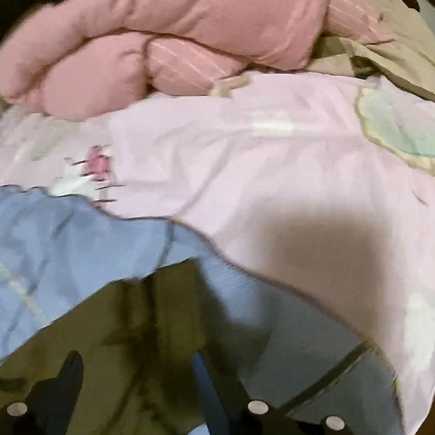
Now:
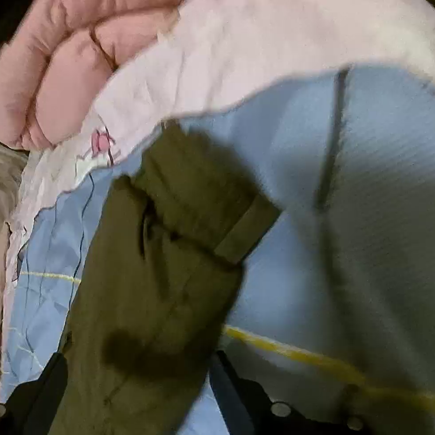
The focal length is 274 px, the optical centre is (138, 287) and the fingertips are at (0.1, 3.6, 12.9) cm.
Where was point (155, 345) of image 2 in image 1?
[108, 430]
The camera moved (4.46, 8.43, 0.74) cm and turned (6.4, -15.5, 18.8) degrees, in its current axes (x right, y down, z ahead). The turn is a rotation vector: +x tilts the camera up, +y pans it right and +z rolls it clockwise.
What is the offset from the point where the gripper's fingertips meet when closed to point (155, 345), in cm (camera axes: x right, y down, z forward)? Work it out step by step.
Match in image 1: (108, 430)
Lens distortion: too large to triangulate
Estimated depth ≈ 13.7 cm
Right of the camera = (x - centre x) * depth / focal length = (155 - 138) * 13.7 / 274 = 0.8 cm
Down from the camera = (y - centre y) * depth / focal length = (345 - 287) * 13.7 / 274 = 2.9 cm
Offset = (right, down, depth) - fingertips = (0.8, 2.9, 13.7) - (0.1, 3.6, 12.9) = (0.7, -0.7, 0.8) cm
If I closed now, would that point be between the fingertips? maybe
